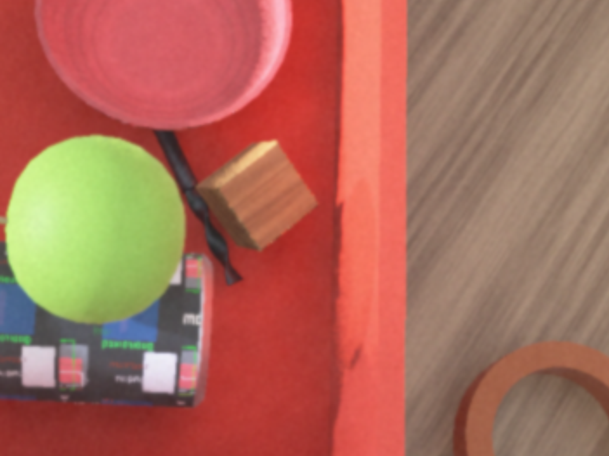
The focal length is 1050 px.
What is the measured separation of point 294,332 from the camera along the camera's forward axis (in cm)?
54.7

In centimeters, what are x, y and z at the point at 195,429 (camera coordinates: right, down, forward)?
(-5.5, 10.2, 52.5)

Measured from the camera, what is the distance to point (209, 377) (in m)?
0.534

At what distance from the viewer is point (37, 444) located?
0.512 metres

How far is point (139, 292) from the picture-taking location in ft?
1.362

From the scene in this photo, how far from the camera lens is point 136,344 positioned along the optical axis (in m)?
0.462

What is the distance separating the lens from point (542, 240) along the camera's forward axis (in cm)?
58.6

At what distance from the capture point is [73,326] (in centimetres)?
45.9

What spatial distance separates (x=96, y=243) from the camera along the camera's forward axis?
0.399 meters

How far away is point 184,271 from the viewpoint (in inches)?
18.86
